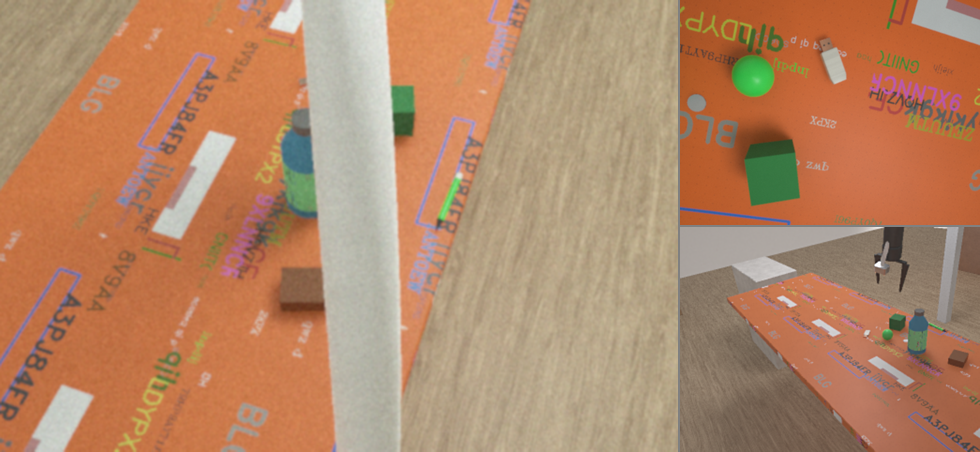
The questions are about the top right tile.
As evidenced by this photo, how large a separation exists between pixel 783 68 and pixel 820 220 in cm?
18.7

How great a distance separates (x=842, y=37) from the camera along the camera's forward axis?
0.25m

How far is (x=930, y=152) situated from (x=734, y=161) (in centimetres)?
23.8

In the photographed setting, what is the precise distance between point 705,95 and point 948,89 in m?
0.28

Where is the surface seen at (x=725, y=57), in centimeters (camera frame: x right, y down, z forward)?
(-10.7, -5.6, 22.4)

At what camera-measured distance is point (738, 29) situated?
223mm

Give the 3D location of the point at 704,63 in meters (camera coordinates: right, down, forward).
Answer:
(-0.127, -0.049, 0.220)

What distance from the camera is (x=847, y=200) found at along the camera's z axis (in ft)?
0.92

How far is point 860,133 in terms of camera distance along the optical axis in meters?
0.27

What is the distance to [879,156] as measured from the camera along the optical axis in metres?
0.28

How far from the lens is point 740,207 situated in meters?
0.25

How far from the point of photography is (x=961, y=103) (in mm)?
295

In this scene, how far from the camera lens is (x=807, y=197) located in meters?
0.27

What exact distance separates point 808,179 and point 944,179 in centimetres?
17.9

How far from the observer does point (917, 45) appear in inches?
10.60

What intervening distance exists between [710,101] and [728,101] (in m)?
0.02

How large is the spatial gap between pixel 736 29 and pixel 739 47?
0.061 ft

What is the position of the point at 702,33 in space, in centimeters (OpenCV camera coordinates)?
(-12.6, -7.9, 21.6)
